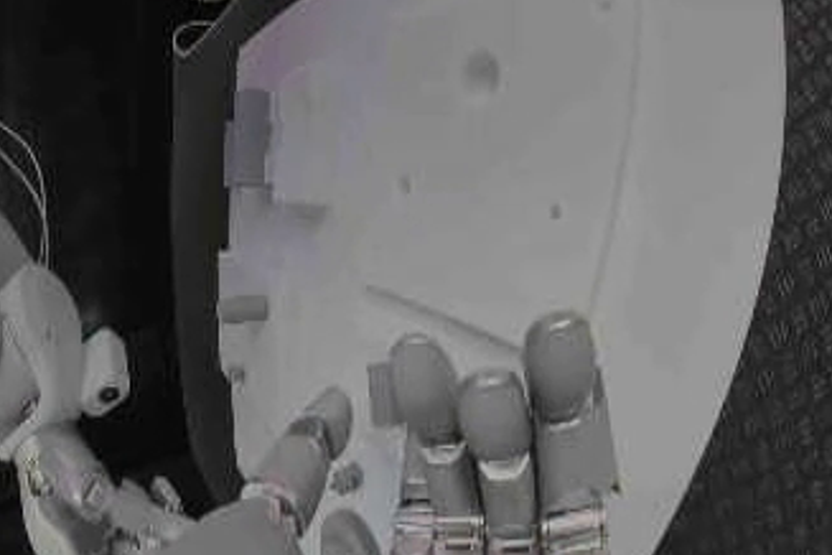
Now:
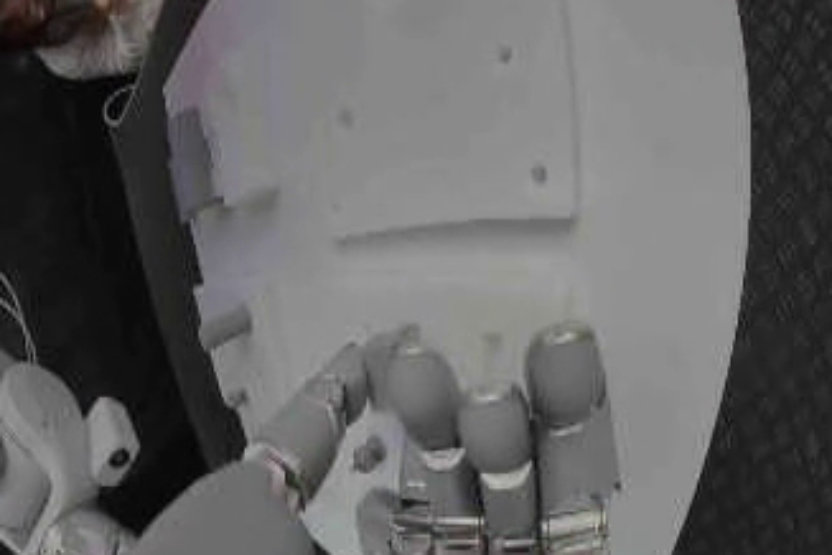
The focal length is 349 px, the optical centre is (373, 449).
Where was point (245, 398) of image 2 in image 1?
[243, 376]
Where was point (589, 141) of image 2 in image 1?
[604, 310]
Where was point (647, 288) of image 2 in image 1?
[617, 448]
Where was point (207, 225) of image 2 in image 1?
[248, 201]
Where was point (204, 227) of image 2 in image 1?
[245, 202]
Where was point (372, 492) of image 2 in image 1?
[338, 514]
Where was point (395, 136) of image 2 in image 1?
[444, 224]
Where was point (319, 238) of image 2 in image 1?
[351, 272]
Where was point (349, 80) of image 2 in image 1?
[418, 151]
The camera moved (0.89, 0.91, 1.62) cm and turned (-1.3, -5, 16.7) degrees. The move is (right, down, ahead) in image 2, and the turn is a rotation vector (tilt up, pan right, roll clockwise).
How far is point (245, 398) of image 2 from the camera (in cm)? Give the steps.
Match in image 1: (243, 376)
Lens distortion: too large to triangulate
Depth ≈ 28.7 cm
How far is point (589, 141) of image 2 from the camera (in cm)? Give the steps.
Match in image 1: (604, 310)
Lens distortion: too large to triangulate
Depth ≈ 7.1 cm
